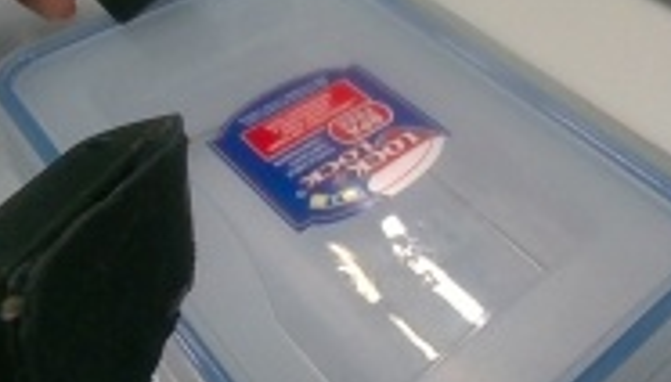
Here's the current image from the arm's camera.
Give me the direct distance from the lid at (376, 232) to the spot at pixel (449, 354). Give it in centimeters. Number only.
3.6
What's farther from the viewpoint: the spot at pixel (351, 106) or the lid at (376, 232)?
spot at pixel (351, 106)
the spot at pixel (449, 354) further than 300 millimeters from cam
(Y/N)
N
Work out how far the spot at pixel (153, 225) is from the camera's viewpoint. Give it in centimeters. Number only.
8.4
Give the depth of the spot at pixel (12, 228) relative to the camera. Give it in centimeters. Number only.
7.1
